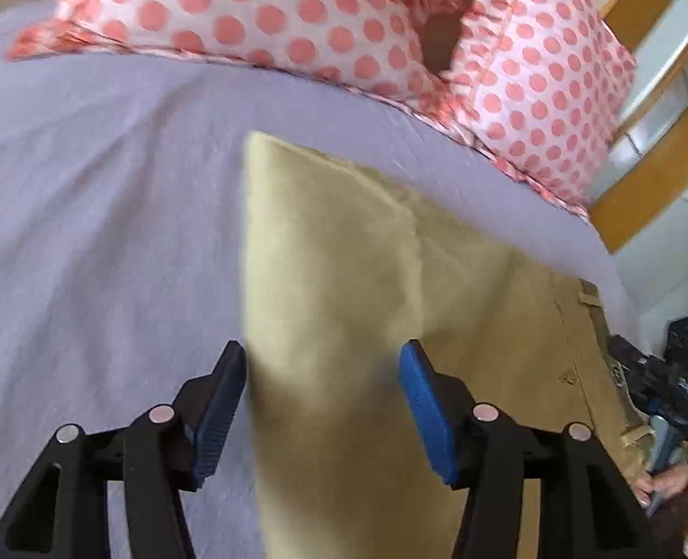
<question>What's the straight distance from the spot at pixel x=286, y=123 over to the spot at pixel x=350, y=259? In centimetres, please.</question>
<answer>13.5 centimetres</answer>
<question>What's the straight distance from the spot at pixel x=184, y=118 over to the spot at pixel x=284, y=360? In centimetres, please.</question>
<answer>16.5 centimetres</answer>
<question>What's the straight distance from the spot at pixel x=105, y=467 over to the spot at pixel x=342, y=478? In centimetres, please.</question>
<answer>8.2 centimetres</answer>
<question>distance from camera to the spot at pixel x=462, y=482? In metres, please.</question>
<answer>0.066 metres</answer>
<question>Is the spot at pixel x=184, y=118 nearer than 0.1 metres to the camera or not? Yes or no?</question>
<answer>no</answer>
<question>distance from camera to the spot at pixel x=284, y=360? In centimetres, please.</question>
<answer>12.6 centimetres</answer>
